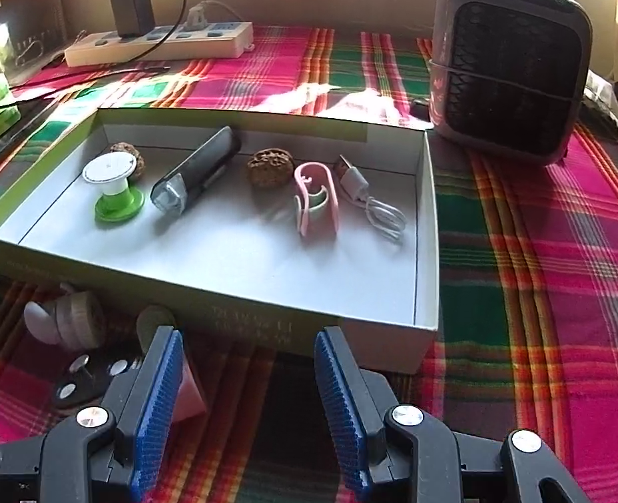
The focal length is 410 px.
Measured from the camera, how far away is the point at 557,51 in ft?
0.700

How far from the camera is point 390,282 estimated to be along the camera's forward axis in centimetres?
20.5

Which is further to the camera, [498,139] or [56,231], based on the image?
[498,139]

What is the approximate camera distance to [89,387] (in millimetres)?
139

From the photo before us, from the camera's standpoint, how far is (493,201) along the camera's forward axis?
0.254 meters

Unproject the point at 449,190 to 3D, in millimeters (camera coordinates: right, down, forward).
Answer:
(95, -39, 261)

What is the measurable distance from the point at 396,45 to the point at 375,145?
0.992 ft

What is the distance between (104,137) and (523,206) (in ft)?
1.034

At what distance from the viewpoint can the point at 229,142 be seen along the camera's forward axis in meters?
0.249

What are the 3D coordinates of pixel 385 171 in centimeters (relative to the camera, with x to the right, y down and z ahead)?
(5.2, -5.3, 26.7)

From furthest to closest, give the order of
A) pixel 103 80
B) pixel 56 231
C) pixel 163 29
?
pixel 163 29
pixel 103 80
pixel 56 231

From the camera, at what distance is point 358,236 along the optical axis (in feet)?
0.744

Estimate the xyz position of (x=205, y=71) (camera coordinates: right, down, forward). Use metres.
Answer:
(-0.108, -0.196, 0.403)

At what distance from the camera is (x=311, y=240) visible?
0.737ft

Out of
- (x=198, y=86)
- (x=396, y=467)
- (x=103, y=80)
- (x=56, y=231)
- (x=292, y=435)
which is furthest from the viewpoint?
(x=103, y=80)

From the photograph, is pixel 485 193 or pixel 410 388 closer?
pixel 410 388

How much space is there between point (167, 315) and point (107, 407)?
9.0cm

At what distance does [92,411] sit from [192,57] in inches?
17.67

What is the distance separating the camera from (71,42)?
551 millimetres

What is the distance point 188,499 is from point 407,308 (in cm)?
12.9

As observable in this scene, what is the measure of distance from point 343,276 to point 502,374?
0.094m

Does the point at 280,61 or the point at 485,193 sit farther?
the point at 280,61

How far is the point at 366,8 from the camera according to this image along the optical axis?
50.8 centimetres
